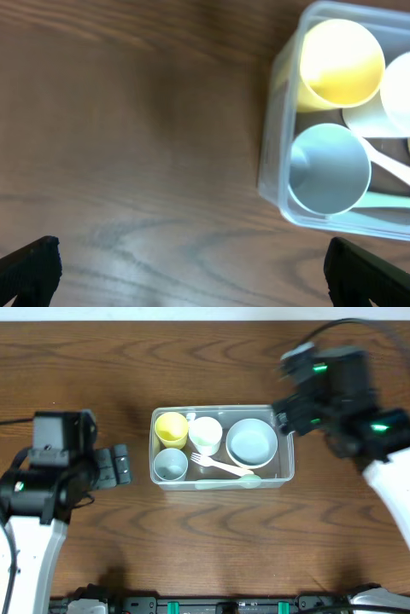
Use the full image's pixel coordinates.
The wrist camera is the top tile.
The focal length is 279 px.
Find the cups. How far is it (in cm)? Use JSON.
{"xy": [339, 61], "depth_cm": 26.0}
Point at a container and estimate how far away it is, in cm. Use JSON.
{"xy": [277, 171], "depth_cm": 22.8}
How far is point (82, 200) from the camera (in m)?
0.30
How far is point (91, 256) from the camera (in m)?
0.30
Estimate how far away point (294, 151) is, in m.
0.31
